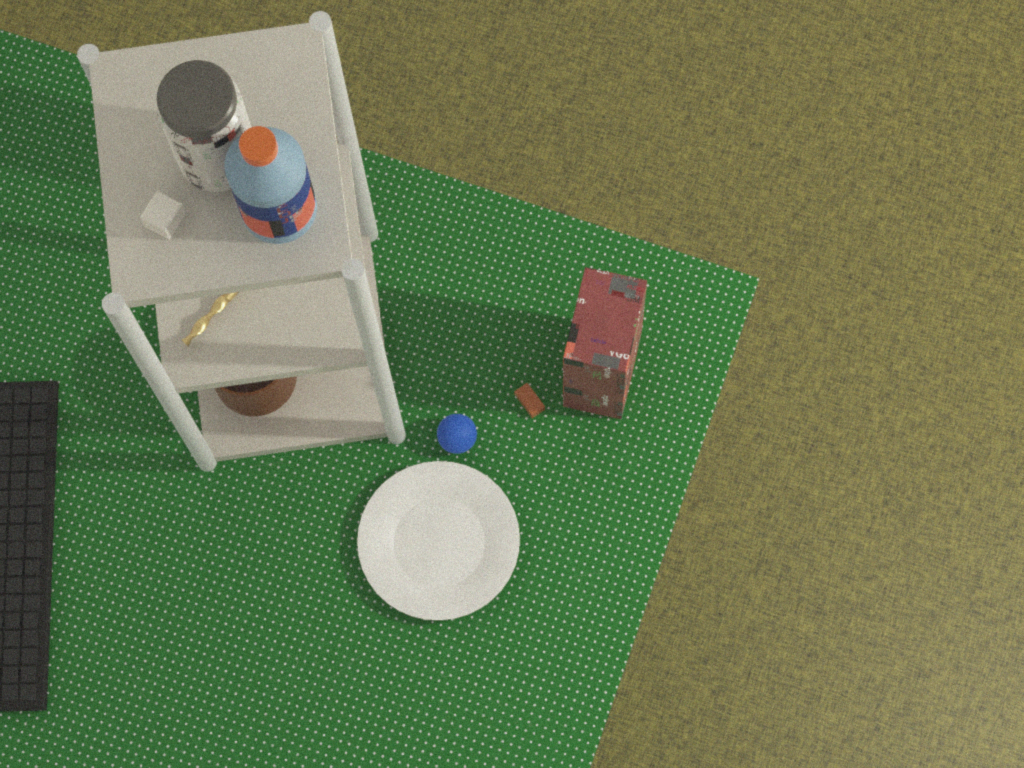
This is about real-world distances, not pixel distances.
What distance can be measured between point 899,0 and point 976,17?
0.119m

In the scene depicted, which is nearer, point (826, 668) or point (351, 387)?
point (351, 387)

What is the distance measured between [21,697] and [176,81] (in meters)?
0.814

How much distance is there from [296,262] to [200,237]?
8.7cm

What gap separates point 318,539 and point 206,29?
4.286ft

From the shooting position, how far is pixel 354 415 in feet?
8.158

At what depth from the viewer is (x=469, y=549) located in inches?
96.66

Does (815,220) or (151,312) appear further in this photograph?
(815,220)

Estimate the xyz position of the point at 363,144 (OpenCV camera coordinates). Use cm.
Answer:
(-22.4, -36.1, 347.3)

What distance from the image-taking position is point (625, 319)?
7.679 feet

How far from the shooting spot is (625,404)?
8.206ft

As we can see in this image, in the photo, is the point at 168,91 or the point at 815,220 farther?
the point at 815,220

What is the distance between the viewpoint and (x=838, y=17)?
3.515 metres

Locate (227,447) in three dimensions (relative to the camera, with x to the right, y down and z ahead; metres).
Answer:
(-0.306, 0.068, 2.479)

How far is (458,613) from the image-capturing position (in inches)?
95.43

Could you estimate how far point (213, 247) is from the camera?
1982mm

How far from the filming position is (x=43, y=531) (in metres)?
2.460

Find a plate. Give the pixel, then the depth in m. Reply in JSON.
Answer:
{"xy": [438, 540], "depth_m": 2.459}
